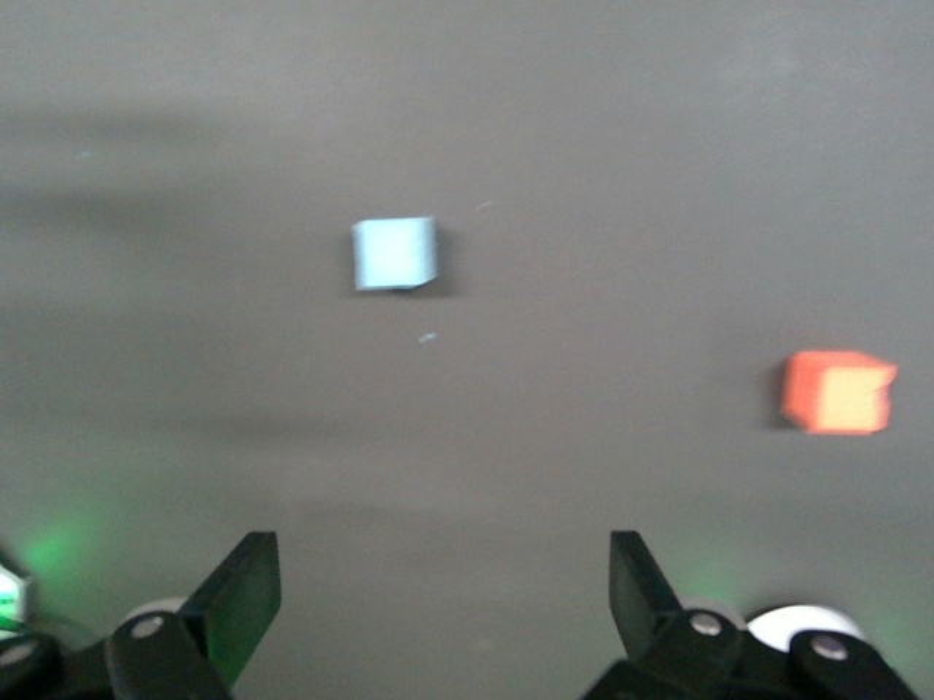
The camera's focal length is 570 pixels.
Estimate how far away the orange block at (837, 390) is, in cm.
57.7
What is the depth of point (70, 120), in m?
0.589
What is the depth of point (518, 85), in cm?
54.2
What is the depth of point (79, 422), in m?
0.673
